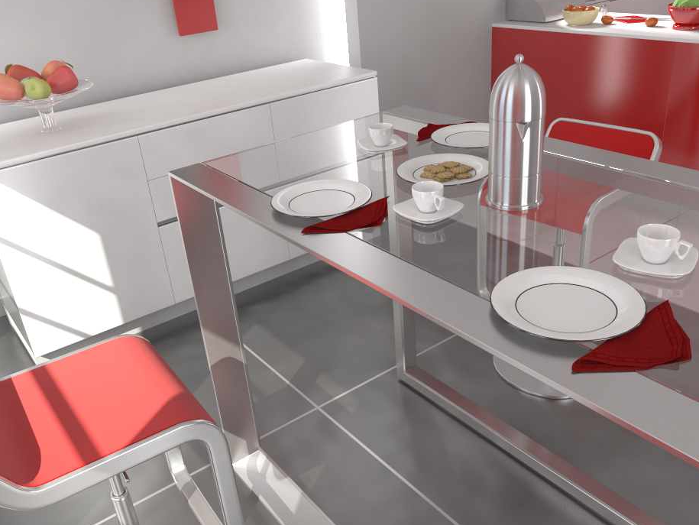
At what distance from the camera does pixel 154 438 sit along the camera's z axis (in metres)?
1.20

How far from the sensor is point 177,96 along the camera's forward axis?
308cm

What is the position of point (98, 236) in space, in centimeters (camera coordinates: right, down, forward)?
(-99, -10, 266)

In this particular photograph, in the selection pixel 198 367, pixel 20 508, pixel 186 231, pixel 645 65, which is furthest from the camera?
pixel 645 65

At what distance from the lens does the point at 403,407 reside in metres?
2.37

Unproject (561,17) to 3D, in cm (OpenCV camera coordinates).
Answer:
(128, -148, 414)

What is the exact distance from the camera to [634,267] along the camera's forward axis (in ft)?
3.50

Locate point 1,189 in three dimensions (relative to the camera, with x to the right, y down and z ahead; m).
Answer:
(-1.24, -0.26, 2.39)

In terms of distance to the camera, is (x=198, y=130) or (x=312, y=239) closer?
(x=312, y=239)

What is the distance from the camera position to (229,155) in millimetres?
1804

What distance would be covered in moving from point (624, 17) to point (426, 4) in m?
1.15

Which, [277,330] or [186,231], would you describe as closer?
[186,231]

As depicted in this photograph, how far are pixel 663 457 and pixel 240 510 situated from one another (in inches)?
53.9

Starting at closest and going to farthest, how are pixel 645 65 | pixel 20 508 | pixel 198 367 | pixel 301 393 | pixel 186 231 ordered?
pixel 20 508
pixel 186 231
pixel 301 393
pixel 198 367
pixel 645 65

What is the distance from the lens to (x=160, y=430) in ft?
4.00

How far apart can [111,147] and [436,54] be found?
2.20 meters

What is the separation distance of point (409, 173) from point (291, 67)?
7.02ft

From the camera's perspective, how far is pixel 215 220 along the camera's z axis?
70.8 inches

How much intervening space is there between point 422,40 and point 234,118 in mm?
1568

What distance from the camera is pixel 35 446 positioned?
1.20 m

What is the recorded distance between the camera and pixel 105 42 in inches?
122

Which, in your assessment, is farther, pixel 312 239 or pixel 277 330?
pixel 277 330

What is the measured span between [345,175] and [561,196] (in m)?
0.49
